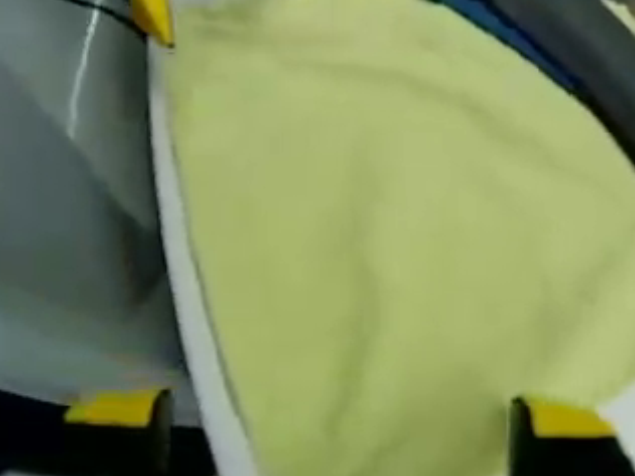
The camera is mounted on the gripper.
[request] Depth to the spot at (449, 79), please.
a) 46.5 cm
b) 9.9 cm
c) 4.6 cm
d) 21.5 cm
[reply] d
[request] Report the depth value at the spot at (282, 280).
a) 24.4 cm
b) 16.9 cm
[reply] b
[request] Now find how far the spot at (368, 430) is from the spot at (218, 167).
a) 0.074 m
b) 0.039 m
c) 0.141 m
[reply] c
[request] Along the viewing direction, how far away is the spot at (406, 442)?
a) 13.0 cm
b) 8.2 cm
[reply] a
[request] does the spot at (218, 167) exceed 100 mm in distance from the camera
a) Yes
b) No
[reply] a
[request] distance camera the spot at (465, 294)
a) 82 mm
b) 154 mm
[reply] b
